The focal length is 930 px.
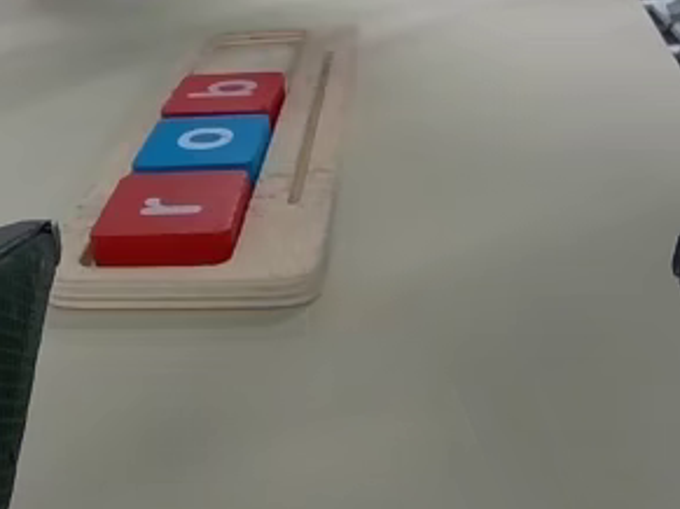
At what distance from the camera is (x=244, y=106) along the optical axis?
251mm

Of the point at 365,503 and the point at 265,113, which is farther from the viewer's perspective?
the point at 265,113

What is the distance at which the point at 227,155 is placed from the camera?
22.4 centimetres

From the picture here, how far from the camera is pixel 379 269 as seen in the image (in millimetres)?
195

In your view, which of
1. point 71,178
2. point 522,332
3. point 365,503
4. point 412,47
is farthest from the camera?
point 412,47

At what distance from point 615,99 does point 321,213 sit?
0.109 m

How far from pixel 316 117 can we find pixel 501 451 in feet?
0.420

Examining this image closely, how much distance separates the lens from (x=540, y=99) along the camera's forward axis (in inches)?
10.53

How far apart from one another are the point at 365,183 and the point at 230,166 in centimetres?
3.4

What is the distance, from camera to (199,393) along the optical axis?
0.164 meters

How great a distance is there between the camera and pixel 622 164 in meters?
0.230

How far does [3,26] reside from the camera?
0.367 metres

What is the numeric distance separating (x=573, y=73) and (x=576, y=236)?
0.101 metres

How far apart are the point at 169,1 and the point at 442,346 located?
0.260 metres

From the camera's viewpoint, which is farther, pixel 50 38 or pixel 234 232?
pixel 50 38

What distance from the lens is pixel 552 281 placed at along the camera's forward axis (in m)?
0.186

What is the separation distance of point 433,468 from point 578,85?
0.168m

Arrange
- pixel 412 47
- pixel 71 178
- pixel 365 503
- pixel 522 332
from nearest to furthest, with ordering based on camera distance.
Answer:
1. pixel 365 503
2. pixel 522 332
3. pixel 71 178
4. pixel 412 47

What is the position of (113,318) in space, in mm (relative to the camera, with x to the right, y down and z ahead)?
(-46, 13, 185)

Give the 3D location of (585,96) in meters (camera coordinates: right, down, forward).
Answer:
(0.071, -0.046, 0.267)

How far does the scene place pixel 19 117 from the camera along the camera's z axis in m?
0.283

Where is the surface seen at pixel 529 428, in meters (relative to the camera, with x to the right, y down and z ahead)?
(0.030, 0.027, 0.148)

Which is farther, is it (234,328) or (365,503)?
(234,328)
